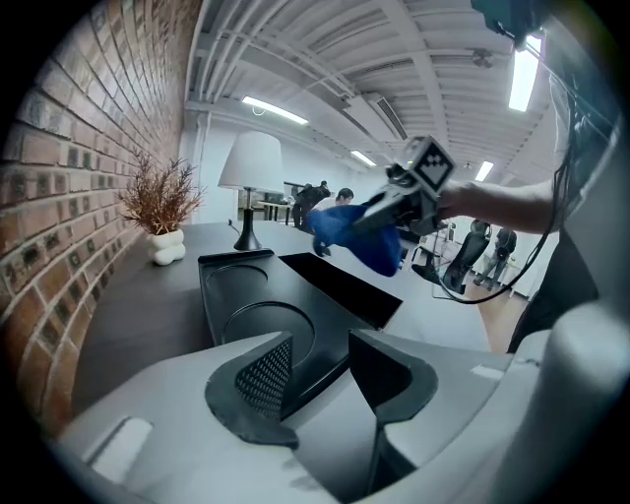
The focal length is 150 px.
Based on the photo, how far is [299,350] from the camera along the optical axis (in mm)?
121

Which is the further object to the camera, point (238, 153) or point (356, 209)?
point (238, 153)

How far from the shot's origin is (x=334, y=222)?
9.46 inches

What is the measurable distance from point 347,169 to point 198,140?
428.1 centimetres

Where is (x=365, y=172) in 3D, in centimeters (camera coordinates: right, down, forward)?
(148.7, -253.4, 422.5)

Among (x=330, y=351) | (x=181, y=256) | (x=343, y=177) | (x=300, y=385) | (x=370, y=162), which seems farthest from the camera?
(x=343, y=177)

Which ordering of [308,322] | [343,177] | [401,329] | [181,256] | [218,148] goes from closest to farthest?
[308,322]
[401,329]
[181,256]
[218,148]
[343,177]

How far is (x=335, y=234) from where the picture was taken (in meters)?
0.237

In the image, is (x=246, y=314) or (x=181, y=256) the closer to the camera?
(x=246, y=314)

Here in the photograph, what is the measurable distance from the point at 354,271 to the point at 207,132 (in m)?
3.713

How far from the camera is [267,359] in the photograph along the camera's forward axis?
0.064 metres

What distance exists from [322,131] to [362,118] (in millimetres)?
1208

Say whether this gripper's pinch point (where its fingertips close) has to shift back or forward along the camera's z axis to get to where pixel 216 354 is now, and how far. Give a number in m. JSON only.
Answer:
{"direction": "back", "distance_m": 0.057}

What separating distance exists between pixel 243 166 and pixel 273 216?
3357 mm

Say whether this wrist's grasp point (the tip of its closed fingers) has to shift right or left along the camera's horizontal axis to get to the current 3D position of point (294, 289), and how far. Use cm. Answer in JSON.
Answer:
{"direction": "left", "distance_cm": 3.9}

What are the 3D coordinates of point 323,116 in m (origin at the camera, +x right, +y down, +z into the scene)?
(0.099, -2.692, 2.313)

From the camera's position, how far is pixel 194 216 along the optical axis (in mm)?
2552

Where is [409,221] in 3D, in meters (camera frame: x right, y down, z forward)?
(0.149, -0.051, 0.218)

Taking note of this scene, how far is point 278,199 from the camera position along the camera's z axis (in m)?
3.442

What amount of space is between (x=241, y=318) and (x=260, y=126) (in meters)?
3.677

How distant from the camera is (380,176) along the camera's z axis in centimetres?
400.4

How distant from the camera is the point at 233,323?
123mm

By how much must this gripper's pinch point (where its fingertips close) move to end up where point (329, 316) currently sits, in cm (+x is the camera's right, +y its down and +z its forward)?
(0.4, 1.7, 4.8)

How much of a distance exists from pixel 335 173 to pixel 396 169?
189.07 inches

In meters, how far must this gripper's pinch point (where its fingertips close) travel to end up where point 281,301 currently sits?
0.076

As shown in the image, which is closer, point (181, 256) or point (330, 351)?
point (330, 351)

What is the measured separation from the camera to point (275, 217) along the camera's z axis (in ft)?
11.289
